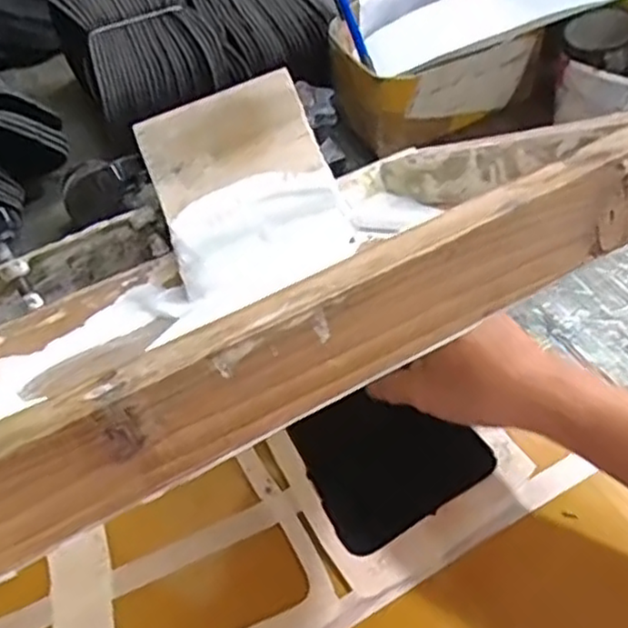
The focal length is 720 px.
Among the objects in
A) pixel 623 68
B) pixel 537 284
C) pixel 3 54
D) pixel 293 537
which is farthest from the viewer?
pixel 3 54

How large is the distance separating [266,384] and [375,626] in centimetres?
22.1

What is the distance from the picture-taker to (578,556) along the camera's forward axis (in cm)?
38.5

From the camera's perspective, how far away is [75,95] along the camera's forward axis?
2.449 ft

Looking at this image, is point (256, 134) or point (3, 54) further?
point (3, 54)

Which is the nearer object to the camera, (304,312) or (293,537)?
(304,312)

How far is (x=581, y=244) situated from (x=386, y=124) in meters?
0.421

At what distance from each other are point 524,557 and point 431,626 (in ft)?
0.211

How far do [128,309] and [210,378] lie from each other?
23.8 centimetres

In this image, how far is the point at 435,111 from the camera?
0.633m

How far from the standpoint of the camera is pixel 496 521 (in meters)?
0.400

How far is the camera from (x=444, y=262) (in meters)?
0.219

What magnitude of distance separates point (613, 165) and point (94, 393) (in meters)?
0.176

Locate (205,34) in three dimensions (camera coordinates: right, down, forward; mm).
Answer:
(-100, -260, 666)

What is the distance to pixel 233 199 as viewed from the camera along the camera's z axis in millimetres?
413

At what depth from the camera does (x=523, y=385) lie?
0.354 m

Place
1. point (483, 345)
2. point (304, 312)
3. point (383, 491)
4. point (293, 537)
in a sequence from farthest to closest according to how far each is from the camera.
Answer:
point (383, 491) > point (293, 537) > point (483, 345) > point (304, 312)

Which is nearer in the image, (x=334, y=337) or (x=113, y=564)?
(x=334, y=337)

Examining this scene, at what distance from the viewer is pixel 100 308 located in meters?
0.415

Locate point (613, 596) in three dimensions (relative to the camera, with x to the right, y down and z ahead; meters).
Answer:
(0.156, 0.147, 0.373)

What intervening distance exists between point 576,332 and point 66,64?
23.19 inches

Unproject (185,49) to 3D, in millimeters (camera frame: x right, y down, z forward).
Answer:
(-118, -243, 660)

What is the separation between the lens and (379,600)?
0.376 meters
